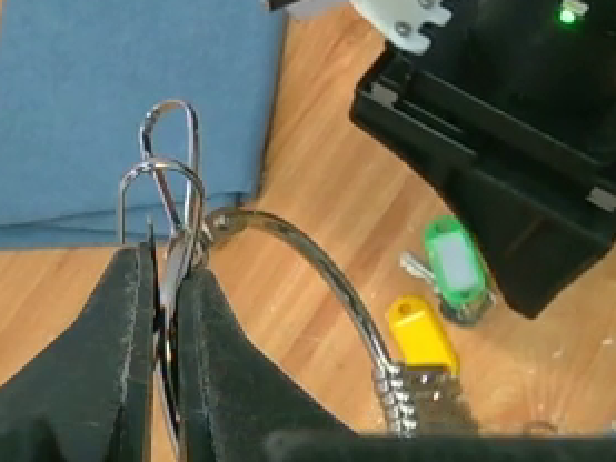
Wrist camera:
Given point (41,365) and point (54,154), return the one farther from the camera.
Point (54,154)
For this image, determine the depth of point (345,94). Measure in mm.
515 mm
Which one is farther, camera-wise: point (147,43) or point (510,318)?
Point (147,43)
